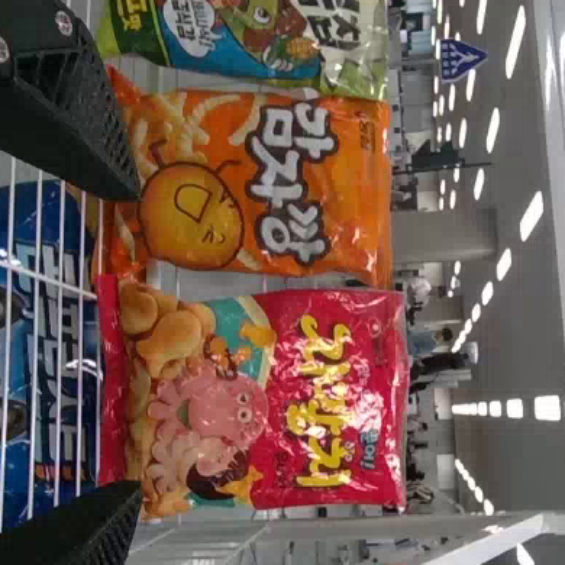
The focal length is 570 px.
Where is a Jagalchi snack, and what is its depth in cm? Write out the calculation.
Position in the image: (262, 400)
Edges: (105, 396), (406, 396)
Span in pixels = 406 - 105 = 301 px
True span ≈ 23.1 cm
Distance = focal length * true span / span in pixels = 570 * 23.1 / 301 = 43.7 cm
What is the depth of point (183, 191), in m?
0.43
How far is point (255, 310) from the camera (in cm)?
43.5
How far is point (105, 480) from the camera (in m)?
0.40
